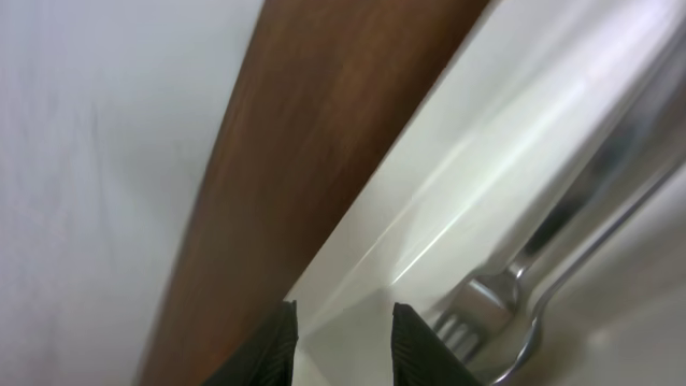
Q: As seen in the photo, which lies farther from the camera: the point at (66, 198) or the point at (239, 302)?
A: the point at (239, 302)
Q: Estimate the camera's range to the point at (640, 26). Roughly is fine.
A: 5 inches
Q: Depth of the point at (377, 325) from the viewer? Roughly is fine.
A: 8 inches
